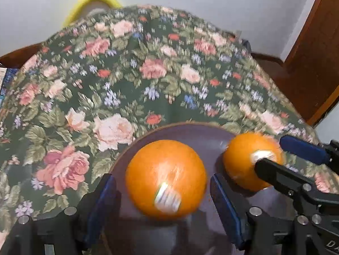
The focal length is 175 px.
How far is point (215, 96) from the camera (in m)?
0.28
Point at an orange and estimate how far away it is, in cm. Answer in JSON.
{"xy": [165, 180], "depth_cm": 11.2}
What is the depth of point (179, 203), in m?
0.11
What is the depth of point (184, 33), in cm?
37.7
